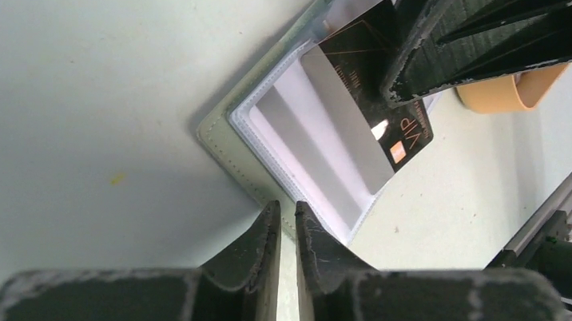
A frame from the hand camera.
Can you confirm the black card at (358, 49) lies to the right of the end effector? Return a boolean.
true
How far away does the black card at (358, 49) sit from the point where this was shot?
16.3 cm
